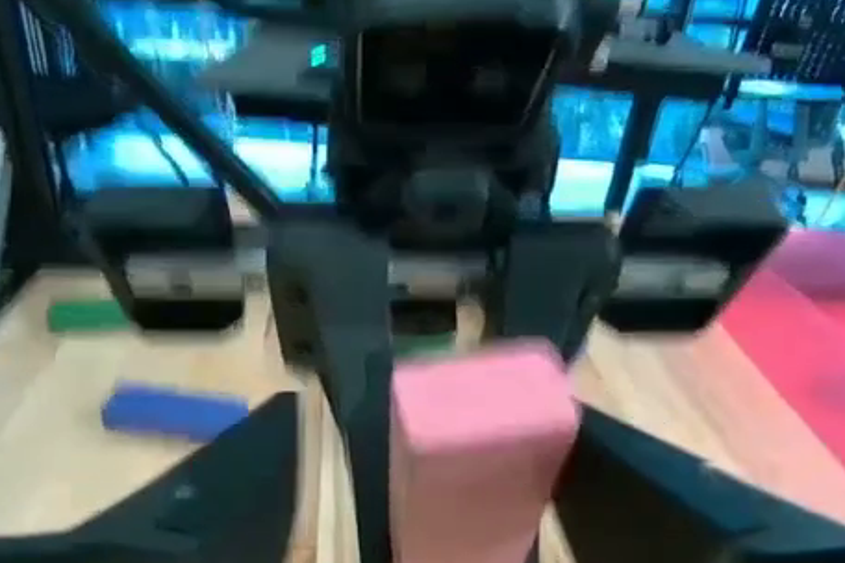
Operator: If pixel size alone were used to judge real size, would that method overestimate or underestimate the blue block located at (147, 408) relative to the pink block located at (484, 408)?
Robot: Underestimate.
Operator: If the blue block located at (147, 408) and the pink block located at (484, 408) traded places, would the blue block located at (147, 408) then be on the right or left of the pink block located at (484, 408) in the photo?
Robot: Right.
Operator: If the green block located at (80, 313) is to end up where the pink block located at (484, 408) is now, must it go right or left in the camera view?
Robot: Right.
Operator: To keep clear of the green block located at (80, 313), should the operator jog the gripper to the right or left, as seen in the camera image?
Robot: Right.
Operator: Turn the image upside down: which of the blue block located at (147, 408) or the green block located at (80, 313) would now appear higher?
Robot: The blue block.
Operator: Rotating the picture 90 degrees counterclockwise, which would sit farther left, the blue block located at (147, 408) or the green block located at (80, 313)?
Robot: The green block.
